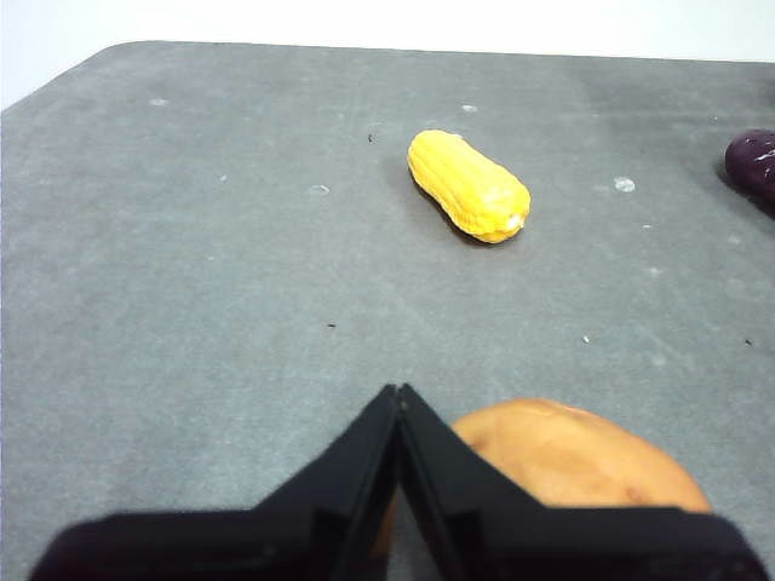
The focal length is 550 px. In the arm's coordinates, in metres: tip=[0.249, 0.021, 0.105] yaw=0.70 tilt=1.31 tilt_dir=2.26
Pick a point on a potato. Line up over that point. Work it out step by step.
Potato: at (569, 454)
Going straight down, the gripper lands: below the picture
Gap right in the picture ≈ 0.044 m
Gap up in the picture ≈ 0.005 m
Picture right, in the arm's axes = (cos(yaw), sin(yaw)) = (cos(0.70), sin(0.70)) = (0.765, 0.644)
Picture up, in the arm's axes = (-sin(yaw), cos(yaw)) = (-0.644, 0.765)
Move = gap right × picture right + gap up × picture up = 0.044 × (0.765, 0.644) + 0.005 × (-0.644, 0.765) = (0.030, 0.032) m
New position = tip + move = (0.249, 0.021) + (0.030, 0.032) = (0.279, 0.053) m
Length of the move = √(0.030² + 0.032²) = 0.044 m
Lined up before the move (within 0.02 m)? 0.044 ≥ 0.02, so no
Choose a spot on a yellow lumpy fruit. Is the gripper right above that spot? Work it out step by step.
Yellow lumpy fruit: at (471, 184)
Going straight down, the gripper lands: below the picture
Gap right in the picture ≈ 0.048 m
Gap up in the picture ≈ 0.233 m
Picture right, in the arm's axes = (cos(yaw), sin(yaw)) = (cos(0.70), sin(0.70)) = (0.765, 0.644)
Picture up, in the arm's axes = (-sin(yaw), cos(yaw)) = (-0.644, 0.765)
Move = gap right × picture right + gap up × picture up = 0.048 × (0.765, 0.644) + 0.233 × (-0.644, 0.765) = (-0.113, 0.209) m
New position = tip + move = (0.249, 0.021) + (-0.113, 0.209) = (0.136, 0.230) m
Length of the move = √((-0.113)² + 0.209²) = 0.238 m
Lined up (within 0.02 m)? 0.238 ≥ 0.02, so no
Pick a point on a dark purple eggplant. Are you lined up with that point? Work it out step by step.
Dark purple eggplant: at (753, 164)
Going straight down, the gripper lands: below the picture
Gap right in the picture ≈ 0.259 m
Gap up in the picture ≈ 0.290 m
Picture right, in the arm's axes = (cos(yaw), sin(yaw)) = (cos(0.70), sin(0.70)) = (0.765, 0.644)
Picture up, in the arm's axes = (-sin(yaw), cos(yaw)) = (-0.644, 0.765)
Move = gap right × picture right + gap up × picture up = 0.259 × (0.765, 0.644) + 0.290 × (-0.644, 0.765) = (0.011, 0.389) m
New position = tip + move = (0.249, 0.021) + (0.011, 0.389) = (0.260, 0.410) m
Length of the move = √(0.011² + 0.389²) = 0.389 m
Lined up (within 0.02 m)? 0.389 ≥ 0.02, so no
